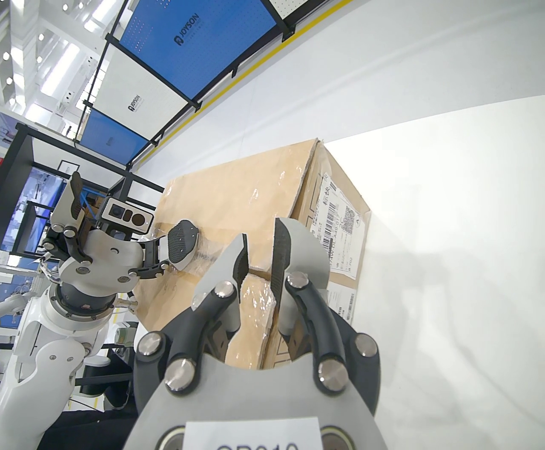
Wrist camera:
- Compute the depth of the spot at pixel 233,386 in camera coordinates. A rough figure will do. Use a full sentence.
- Looking through the camera, the spot at pixel 233,386 is about 59 mm away.
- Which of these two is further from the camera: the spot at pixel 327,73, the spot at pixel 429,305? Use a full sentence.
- Of the spot at pixel 327,73 and the spot at pixel 429,305, the one with the larger depth is the spot at pixel 327,73.
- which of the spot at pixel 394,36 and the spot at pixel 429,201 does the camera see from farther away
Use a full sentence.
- Of the two, the spot at pixel 394,36 and the spot at pixel 429,201, the farther is the spot at pixel 394,36.
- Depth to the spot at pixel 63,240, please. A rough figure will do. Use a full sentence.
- The camera is separated from the spot at pixel 63,240 by 195 mm.
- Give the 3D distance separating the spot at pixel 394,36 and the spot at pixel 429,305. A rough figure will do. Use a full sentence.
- Going straight from the spot at pixel 394,36 to the spot at pixel 429,305 covers 1595 mm.
